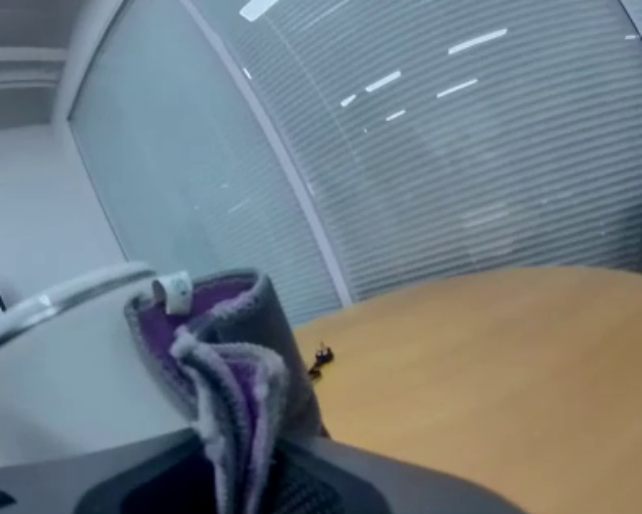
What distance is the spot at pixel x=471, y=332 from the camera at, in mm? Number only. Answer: 386
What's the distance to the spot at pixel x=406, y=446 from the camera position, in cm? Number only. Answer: 22.0
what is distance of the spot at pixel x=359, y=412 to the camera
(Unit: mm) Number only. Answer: 294
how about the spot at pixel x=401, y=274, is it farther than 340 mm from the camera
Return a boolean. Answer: True
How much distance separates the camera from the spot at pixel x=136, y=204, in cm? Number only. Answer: 98.9
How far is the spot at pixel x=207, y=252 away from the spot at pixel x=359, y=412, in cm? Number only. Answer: 84.2
